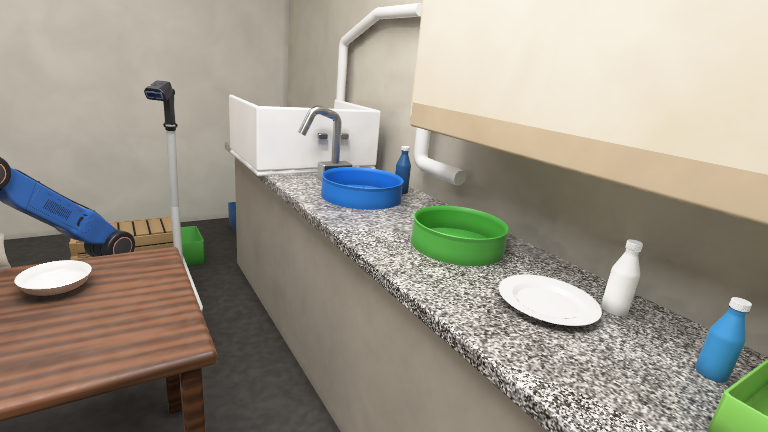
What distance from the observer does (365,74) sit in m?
2.63

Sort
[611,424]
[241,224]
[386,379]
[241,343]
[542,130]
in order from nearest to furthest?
[611,424], [542,130], [386,379], [241,343], [241,224]

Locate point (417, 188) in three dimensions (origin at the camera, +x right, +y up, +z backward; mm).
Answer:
(181, 149, -2296)

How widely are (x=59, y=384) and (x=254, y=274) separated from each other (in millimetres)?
1748

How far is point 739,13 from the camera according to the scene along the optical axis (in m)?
0.77

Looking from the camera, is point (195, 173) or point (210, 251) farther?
point (195, 173)

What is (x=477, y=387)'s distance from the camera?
39.52 inches

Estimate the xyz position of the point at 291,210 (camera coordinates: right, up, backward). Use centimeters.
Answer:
(-42.8, 2.5, -196.7)

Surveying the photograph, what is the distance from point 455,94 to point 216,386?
1.62 meters

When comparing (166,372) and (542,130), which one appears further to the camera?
(542,130)

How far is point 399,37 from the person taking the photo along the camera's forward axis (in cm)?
229.6

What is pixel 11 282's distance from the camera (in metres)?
1.27

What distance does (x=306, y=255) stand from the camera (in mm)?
1863

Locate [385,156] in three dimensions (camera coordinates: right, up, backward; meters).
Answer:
(0.009, 0.355, -2.534)

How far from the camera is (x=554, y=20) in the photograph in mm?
1079

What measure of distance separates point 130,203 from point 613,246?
3.45 meters

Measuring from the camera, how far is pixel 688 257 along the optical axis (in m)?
1.23

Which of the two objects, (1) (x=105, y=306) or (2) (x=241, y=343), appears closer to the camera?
(1) (x=105, y=306)

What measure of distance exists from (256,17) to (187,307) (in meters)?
2.95

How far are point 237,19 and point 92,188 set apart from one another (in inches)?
67.97

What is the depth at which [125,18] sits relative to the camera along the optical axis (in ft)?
9.88

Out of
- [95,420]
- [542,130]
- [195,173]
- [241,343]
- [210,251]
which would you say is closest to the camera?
[542,130]

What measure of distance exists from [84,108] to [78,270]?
2.31 meters
